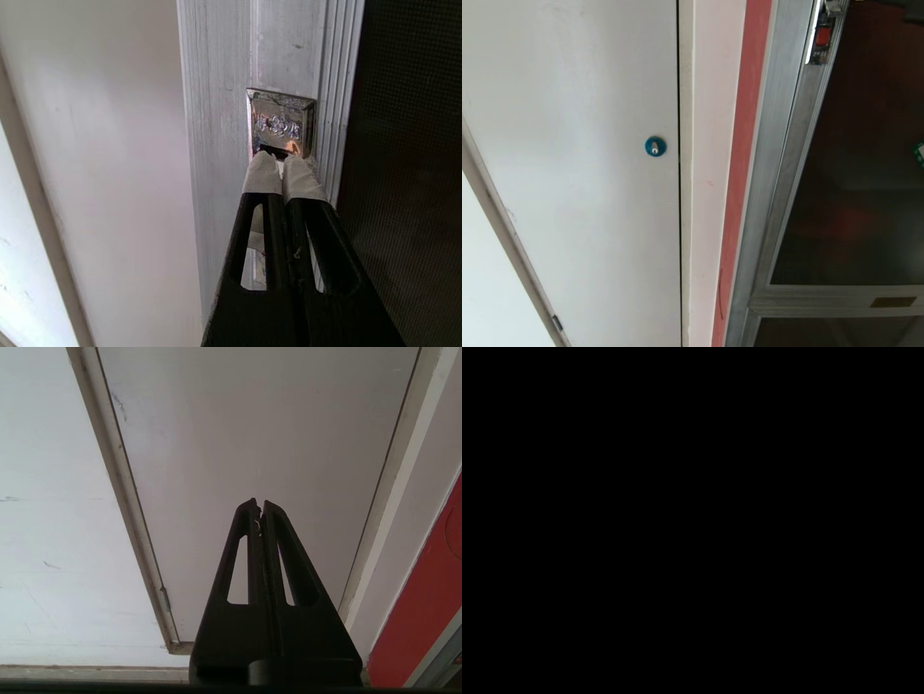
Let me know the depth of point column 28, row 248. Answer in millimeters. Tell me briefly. 984 mm.
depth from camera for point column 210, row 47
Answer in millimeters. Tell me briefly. Roughly 144 mm from the viewpoint.
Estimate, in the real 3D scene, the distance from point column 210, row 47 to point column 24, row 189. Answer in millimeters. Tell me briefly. Best guess: 812 mm.
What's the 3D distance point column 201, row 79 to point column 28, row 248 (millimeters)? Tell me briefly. Just about 986 mm.
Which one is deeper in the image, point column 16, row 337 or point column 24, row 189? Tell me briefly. Point column 16, row 337 is farther.
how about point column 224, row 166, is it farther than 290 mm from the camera No.
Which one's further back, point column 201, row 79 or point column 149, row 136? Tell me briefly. I think point column 149, row 136.
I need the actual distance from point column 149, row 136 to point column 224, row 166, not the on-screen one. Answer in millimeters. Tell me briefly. Just about 400 mm.
